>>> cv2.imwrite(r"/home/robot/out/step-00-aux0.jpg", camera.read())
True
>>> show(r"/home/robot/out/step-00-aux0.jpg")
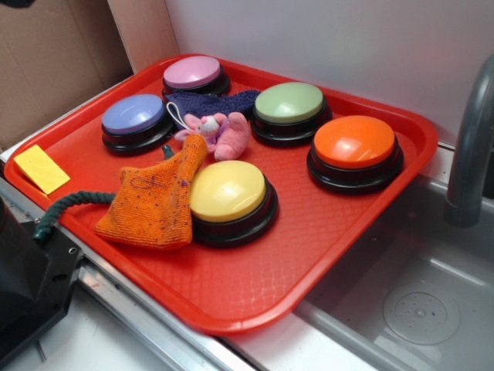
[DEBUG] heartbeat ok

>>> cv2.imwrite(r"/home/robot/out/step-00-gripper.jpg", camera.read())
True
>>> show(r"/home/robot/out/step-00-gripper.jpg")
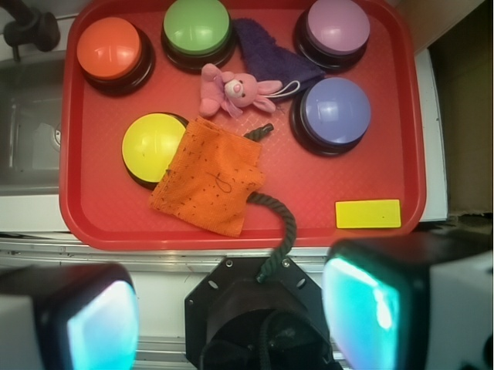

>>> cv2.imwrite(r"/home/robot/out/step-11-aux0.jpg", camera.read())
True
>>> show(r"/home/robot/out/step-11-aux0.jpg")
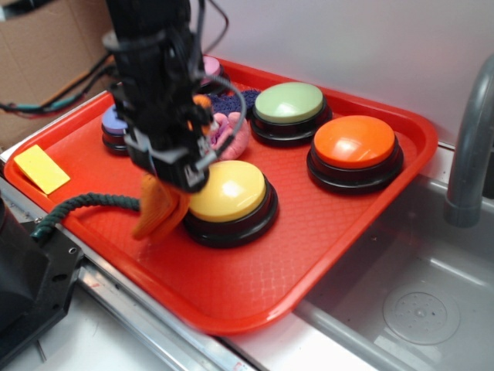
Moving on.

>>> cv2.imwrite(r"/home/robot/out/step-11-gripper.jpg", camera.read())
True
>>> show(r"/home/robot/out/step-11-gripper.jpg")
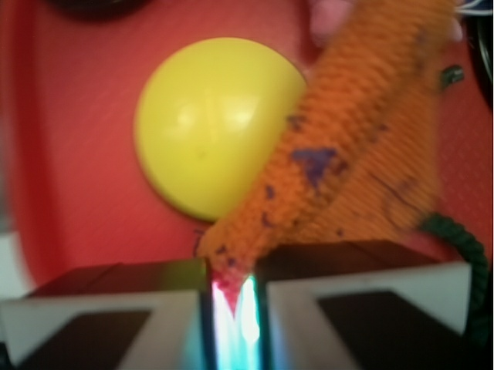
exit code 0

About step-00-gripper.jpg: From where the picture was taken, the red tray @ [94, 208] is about 28.1 centimetres away.
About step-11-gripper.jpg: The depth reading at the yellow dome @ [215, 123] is 10.1 centimetres.
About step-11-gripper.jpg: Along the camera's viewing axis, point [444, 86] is 11.8 centimetres out.
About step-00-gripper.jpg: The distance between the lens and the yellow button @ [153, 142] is 25.1 centimetres.
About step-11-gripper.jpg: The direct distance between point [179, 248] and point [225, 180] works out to 6.0 centimetres.
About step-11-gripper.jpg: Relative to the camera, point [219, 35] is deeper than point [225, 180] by 2.6 centimetres.
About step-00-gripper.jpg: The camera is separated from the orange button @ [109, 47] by 25.7 centimetres.
